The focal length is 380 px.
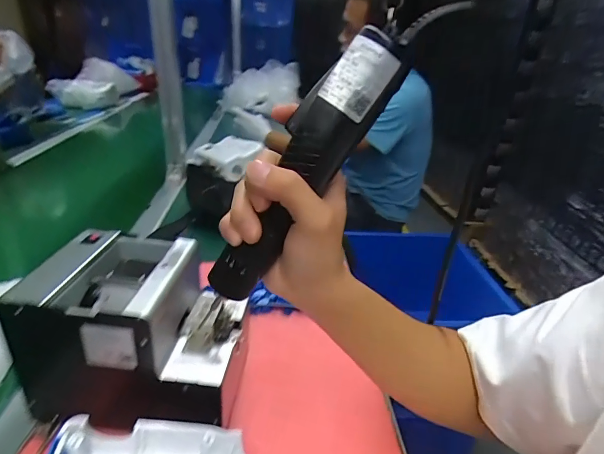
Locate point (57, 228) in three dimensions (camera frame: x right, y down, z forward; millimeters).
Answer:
(-1126, 7, 1750)

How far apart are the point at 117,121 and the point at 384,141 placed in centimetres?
149.2

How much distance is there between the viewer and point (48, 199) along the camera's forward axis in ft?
6.602

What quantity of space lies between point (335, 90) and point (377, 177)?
1.113 meters

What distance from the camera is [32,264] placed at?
154.0 centimetres

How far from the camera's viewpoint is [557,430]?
0.263m

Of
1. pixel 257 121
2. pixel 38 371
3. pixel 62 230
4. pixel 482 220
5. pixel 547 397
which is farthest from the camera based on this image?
pixel 482 220

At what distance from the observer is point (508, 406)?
0.957 feet

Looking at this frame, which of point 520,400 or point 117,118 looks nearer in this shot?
point 520,400

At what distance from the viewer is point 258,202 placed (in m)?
0.234

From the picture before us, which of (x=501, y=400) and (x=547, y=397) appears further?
(x=501, y=400)

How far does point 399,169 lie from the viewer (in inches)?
50.50

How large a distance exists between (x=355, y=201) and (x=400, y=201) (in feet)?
0.526

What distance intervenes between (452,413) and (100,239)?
1.222ft

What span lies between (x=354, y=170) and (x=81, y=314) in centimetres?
107.6

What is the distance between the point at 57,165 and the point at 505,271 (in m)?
2.485

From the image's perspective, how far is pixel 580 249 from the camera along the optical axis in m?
1.506

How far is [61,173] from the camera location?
6.520ft

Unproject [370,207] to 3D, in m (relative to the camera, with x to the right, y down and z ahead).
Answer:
(0.250, -0.070, 1.382)

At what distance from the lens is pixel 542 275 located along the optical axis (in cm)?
171.5

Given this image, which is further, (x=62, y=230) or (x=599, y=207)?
(x=62, y=230)

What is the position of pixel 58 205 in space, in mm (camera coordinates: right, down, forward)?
(-1325, -116, 2068)

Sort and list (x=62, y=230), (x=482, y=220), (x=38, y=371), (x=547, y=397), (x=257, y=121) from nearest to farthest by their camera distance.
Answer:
1. (x=547, y=397)
2. (x=38, y=371)
3. (x=257, y=121)
4. (x=62, y=230)
5. (x=482, y=220)
